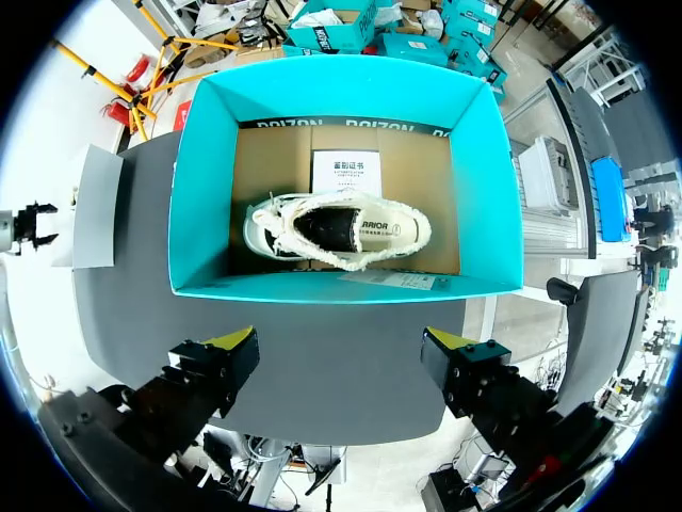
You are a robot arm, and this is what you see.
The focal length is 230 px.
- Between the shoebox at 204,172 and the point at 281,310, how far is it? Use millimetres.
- About 244 mm
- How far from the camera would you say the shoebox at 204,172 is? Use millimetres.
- About 250 mm
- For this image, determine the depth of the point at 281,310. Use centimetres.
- About 34.9 cm
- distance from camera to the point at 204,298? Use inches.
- About 13.7 in
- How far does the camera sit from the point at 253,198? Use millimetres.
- About 344 mm
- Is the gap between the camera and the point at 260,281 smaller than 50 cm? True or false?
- True
